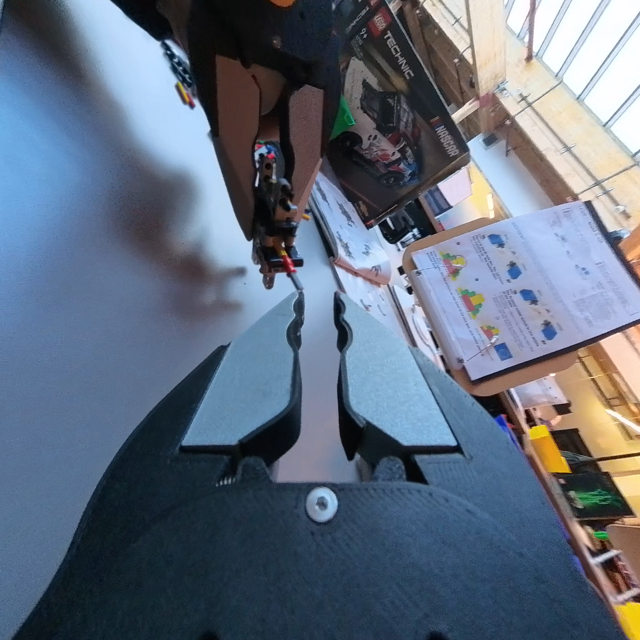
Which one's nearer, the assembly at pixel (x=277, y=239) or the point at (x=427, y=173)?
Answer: assembly at pixel (x=277, y=239)
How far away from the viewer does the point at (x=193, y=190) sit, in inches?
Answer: 9.1
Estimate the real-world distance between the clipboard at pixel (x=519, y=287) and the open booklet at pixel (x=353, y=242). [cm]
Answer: 34.9
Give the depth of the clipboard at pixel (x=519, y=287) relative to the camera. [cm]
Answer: 53.8
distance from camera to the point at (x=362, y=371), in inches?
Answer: 3.4
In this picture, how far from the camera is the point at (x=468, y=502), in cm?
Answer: 5.4
